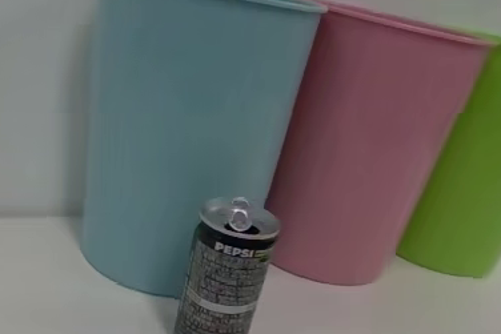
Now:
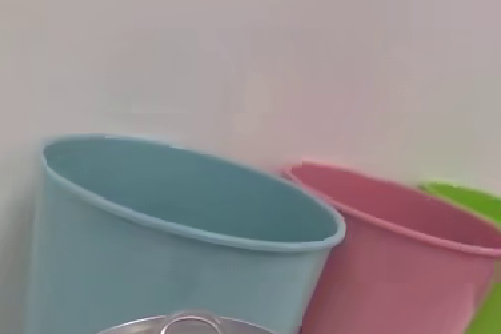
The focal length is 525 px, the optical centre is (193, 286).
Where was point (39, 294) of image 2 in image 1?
[101, 68]
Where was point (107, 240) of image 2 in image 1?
[144, 4]
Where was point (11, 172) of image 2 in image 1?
out of view
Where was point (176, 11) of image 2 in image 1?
out of view
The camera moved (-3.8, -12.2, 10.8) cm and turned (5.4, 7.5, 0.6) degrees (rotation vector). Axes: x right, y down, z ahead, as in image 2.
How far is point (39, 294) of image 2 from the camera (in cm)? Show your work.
Same point in image 1: (101, 68)
Lens distortion: small
Without the rotation = (101, 68) rotated by (-5.4, -7.5, -0.6) degrees = (30, 119)
Disparity in y = 119 - 294 = -175 px
Pixels from centre = 119 - 286 = -167 px
Depth = (focal length · move down - pixels from centre · move ahead) / disparity = (525 · (-12.2) - (-167) · 10.8) / (-175) = (-6405 - (-1803.6)) / (-175) = -4601.4 / (-175) = 26.3 cm
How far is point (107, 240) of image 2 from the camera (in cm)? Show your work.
Same point in image 1: (144, 4)
Lens distortion: small
Without the rotation = (144, 4) rotated by (-5.4, -7.5, -0.6) degrees = (75, 61)
Disparity in y = 61 - 240 = -179 px
Pixels from centre = 61 - 286 = -225 px
Depth = (focal length · move down - pixels from centre · move ahead) / disparity = (525 · (-12.2) - (-225) · 10.8) / (-179) = (-6405 - (-2430)) / (-179) = -3975 / (-179) = 22.2 cm
